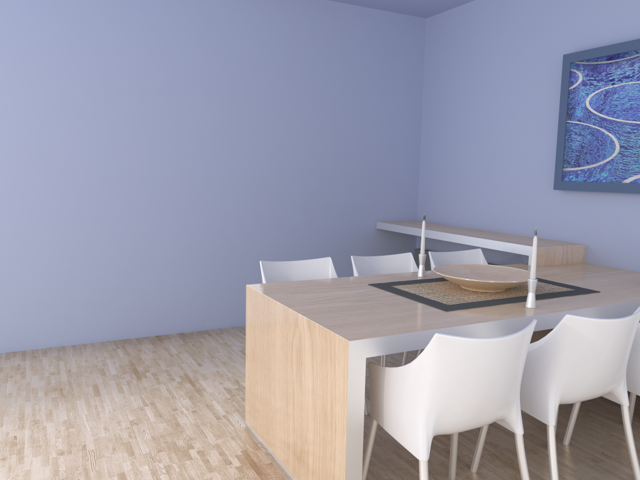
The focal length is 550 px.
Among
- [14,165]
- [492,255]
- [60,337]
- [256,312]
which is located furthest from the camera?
[492,255]

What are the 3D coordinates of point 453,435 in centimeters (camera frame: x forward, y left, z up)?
(228, -55, -81)

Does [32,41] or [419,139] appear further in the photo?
[419,139]

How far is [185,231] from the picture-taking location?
4277 mm

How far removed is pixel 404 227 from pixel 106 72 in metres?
2.59

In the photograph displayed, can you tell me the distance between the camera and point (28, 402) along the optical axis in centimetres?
302

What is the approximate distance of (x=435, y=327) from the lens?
6.71ft

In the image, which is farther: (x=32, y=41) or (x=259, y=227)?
(x=259, y=227)

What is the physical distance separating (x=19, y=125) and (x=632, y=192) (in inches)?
154

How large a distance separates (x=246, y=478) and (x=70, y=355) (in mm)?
2037

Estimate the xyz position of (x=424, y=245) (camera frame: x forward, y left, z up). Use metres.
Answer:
(3.03, -0.57, -0.03)

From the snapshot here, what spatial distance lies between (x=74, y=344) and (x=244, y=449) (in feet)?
6.69

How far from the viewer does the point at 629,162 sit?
3.33m

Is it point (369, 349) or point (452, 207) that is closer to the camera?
point (369, 349)

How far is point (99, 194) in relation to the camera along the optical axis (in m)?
3.96

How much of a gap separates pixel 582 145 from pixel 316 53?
2.21 m

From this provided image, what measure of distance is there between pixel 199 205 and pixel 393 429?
2826 mm

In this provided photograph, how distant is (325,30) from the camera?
4.62m

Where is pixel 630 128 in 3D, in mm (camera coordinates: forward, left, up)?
(3311, -1858, 667)

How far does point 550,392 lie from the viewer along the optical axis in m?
2.06

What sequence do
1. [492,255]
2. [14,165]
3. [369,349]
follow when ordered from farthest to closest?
1. [492,255]
2. [14,165]
3. [369,349]

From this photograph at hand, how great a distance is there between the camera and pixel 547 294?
105 inches

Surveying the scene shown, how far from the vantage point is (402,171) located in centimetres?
514
